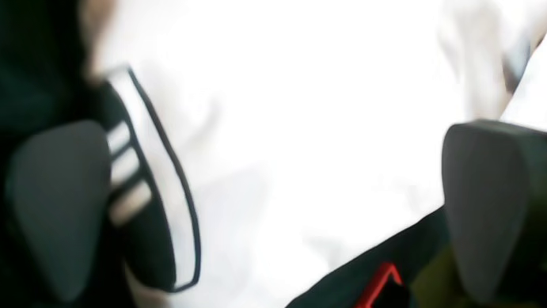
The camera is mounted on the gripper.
Is the point at x=256, y=142 more in the foreground than the point at x=168, y=252?
Answer:
No.
What's the camera's distance to the point at x=284, y=76 in centimetres?
Answer:
It's about 17.0 centimetres away.
Tell me if the point at x=319, y=69 is beyond 10 centimetres from the camera.
Answer:
Yes.
How far is the point at x=123, y=135 from where the picture was taken in centimetres?
Answer:
Looks like 12.9 centimetres.
Work out how far the point at x=168, y=252 is from the point at x=256, y=142. In centimetres, please.
Answer:
Somewhere around 5.2 centimetres.
If I'm looking through this camera, how far away is the point at x=169, y=230 in centimetres?
Answer:
Roughly 13.8 centimetres.
Work out how far the point at x=169, y=230 is from the point at x=319, y=69. In centimetres, please.
Answer:
I get 9.1 centimetres.
please estimate depth for the point at x=90, y=49
In centimetres, please.
Answer:
I'd say 12.1 centimetres.
